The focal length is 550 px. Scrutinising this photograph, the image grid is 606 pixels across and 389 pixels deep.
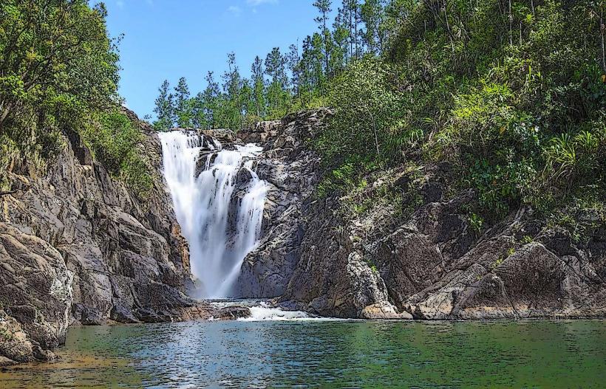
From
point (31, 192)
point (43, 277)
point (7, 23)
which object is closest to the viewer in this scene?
point (43, 277)

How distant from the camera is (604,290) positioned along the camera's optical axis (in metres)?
19.6

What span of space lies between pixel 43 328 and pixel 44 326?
0.18 feet

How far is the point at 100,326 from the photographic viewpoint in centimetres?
2177

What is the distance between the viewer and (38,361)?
11.7 meters

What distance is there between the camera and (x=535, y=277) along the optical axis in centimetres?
2072

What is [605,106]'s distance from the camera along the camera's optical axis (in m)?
23.4

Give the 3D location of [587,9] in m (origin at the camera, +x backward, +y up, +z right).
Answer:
(-24.94, 8.48, 12.98)

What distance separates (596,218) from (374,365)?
13.8 metres

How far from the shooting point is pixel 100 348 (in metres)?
14.7

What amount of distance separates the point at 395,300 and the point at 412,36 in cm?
2830

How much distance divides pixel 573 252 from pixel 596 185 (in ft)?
10.5

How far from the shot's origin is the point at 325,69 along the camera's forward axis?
250 ft

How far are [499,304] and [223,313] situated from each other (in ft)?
43.4

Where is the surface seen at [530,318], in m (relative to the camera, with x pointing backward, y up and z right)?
(-20.30, -4.62, 8.48)

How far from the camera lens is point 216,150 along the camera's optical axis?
50.4m

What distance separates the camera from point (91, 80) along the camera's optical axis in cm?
2269

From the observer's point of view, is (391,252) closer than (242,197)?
Yes

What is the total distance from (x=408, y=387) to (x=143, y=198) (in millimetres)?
31187

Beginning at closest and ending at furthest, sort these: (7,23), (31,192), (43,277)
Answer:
(43,277) < (7,23) < (31,192)

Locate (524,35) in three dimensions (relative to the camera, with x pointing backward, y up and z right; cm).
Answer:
(-3303, 966, 1340)

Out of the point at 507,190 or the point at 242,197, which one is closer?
the point at 507,190

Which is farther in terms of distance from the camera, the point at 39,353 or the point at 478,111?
the point at 478,111
